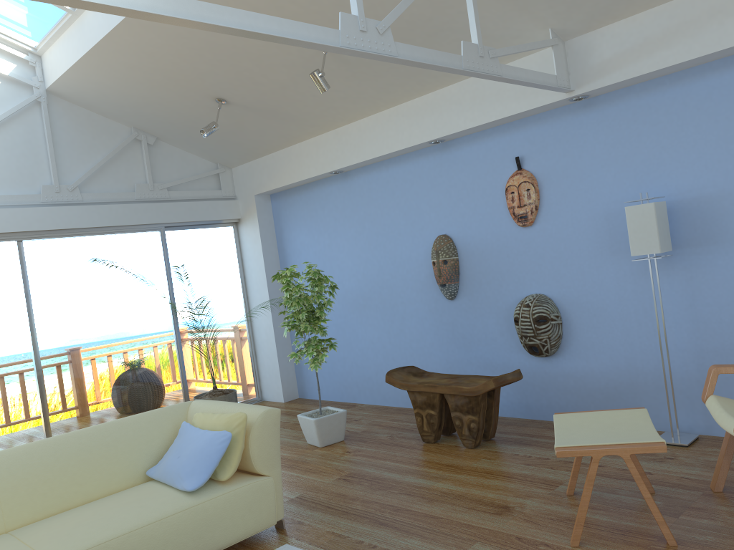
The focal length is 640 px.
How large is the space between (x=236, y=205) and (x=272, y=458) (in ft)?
13.2

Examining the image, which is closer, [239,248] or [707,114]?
[707,114]

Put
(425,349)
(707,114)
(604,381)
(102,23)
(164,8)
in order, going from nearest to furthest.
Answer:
(164,8) < (707,114) < (604,381) < (102,23) < (425,349)

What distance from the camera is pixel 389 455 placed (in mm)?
4359

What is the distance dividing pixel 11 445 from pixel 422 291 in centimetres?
362

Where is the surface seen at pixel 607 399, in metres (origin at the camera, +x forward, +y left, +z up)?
(4.32, -1.63, -0.85)

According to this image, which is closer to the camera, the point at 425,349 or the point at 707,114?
the point at 707,114

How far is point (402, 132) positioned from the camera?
509cm

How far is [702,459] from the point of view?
3506 millimetres

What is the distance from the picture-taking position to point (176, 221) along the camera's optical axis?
633 centimetres

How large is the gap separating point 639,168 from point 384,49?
202 centimetres

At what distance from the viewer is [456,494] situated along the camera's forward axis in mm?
3498

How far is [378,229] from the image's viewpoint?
5.69 m

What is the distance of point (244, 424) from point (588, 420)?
1.71m

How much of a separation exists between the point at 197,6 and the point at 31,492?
2385 millimetres

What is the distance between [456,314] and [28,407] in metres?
3.66

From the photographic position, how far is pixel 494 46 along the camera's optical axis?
418 cm

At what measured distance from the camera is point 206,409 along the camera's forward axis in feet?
12.0

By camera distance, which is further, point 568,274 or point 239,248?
point 239,248

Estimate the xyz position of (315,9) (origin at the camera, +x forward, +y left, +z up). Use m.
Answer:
(4.05, 0.33, 1.69)

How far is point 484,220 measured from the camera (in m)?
4.87

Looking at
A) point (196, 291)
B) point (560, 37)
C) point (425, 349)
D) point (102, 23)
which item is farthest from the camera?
point (196, 291)

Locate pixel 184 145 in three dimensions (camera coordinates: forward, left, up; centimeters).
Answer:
(642, 184, 131)
